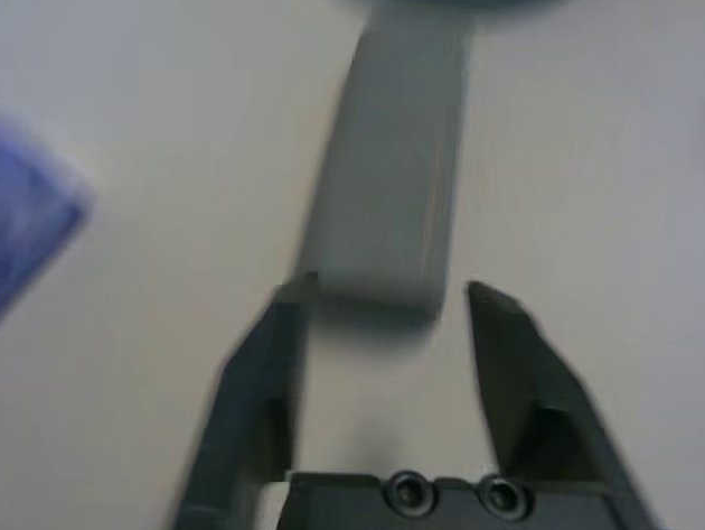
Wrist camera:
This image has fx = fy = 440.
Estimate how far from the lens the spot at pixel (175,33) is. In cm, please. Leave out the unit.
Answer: 29.3
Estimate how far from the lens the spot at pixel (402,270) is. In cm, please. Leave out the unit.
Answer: 16.7
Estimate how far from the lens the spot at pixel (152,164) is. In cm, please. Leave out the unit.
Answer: 24.1
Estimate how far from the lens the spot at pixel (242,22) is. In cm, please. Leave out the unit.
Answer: 29.1
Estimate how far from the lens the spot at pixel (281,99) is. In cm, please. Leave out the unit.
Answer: 25.5
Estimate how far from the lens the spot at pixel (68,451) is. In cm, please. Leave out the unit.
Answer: 17.4
